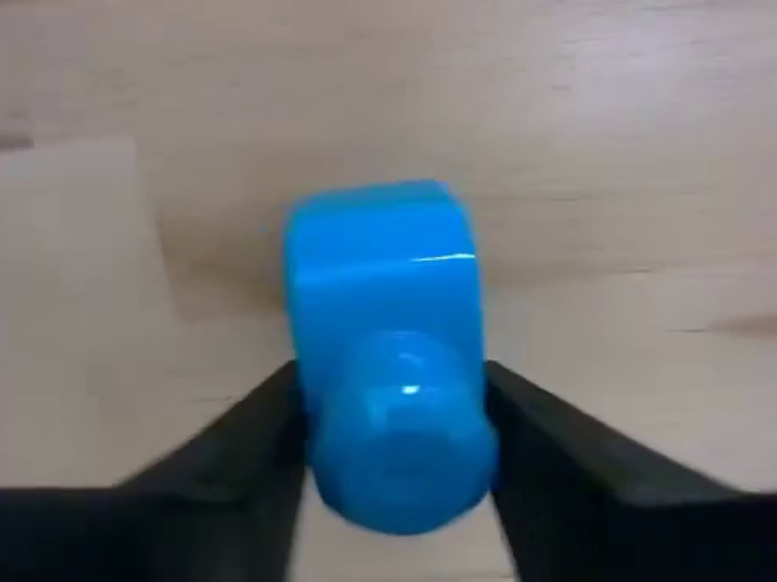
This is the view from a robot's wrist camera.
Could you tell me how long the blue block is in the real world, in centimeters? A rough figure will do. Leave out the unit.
6
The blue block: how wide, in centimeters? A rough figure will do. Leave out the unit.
3
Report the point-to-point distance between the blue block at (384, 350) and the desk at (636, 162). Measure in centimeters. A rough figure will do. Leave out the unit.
8
